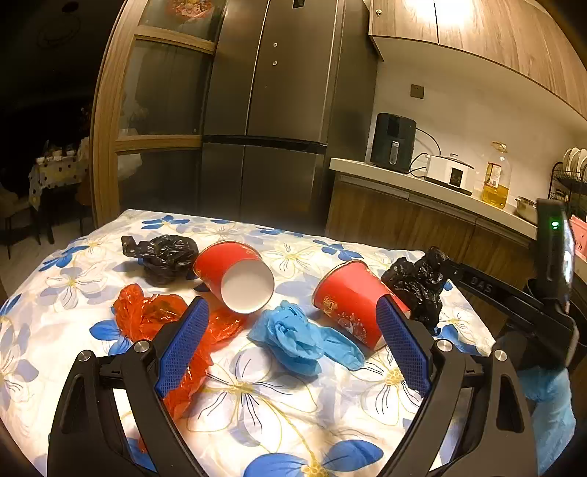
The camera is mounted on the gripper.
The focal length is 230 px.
Give the depth of pixel (479,190) relative to the camera. I need it in inches.

37.6

Order pixel (257,383) and pixel (306,132) by distance to the camera: which is closest?

pixel (257,383)

Let me know the depth of pixel (350,117). I need it in inches.

36.6

Which is closest to the camera between pixel (414,157) and pixel (113,168)?

pixel (113,168)

More than 31 inches between the camera and pixel (189,95)? Write 1 for yes and 0 for no.

1

